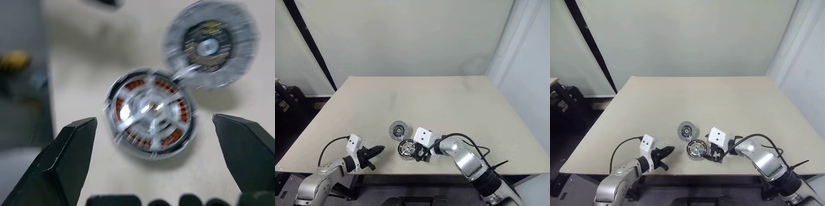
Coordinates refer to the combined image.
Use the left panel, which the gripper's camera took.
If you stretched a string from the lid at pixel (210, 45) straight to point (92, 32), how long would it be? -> ~0.153 metres
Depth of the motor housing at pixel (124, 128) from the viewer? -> ~0.163 metres
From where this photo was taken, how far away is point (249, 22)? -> ~0.153 metres
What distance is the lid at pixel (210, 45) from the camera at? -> ~0.172 metres
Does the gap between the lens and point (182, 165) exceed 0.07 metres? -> yep
